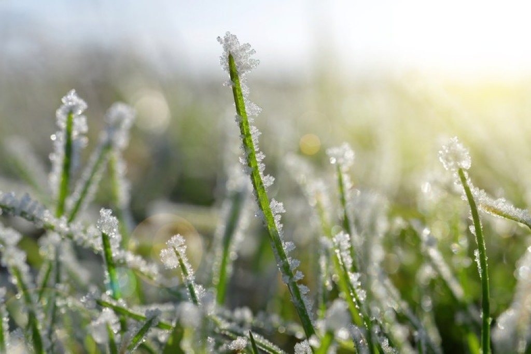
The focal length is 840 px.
Of the blade of grass tip near (258, 170) and pixel (47, 297), the more remote from the camera is pixel (47, 297).
Of pixel (366, 273) and pixel (232, 46), the more remote from the camera is pixel (366, 273).
Pixel (224, 258) appears at a camera distance of 0.165 m.
The direct distance between the blade of grass tip near (258, 170) and pixel (224, 258) works out to 0.048 m.
The distance from pixel (47, 297) to pixel (366, 273) is 0.057 m.
